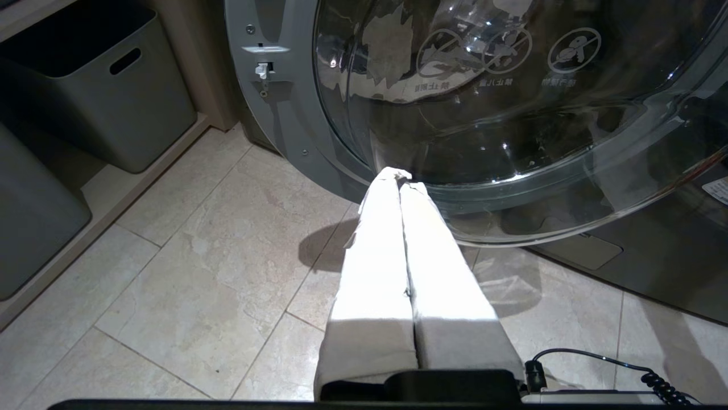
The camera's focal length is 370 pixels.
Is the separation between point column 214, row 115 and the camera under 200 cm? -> yes
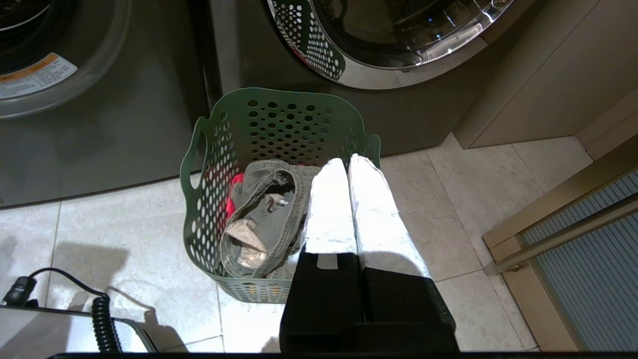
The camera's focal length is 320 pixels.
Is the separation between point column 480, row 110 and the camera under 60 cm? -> no
